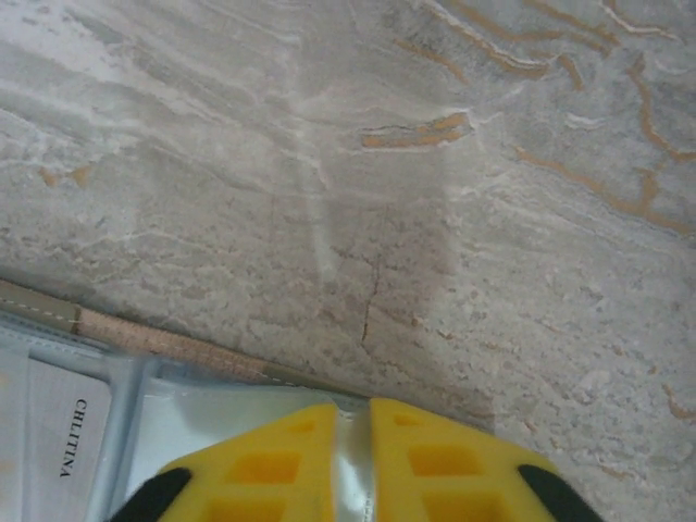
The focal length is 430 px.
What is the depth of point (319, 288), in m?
0.10
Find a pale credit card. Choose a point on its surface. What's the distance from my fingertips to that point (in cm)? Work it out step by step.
Where the fingertips would meet: pixel (354, 422), depth ≈ 9.3 cm
Pale credit card: pixel (69, 401), depth ≈ 9.0 cm
Forward = object depth - fingertip depth = 9.0 - 9.3 = -0.3 cm
Right of the fingertips ≈ -6.1 cm
Down from the fingertips ≈ -0.5 cm
Distance = √(forward² + right² + down²) = √((-0.3)² + (-6.1)² + (-0.5)²) = 6.1 cm
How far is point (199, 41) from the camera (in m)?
0.09
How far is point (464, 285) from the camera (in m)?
0.10
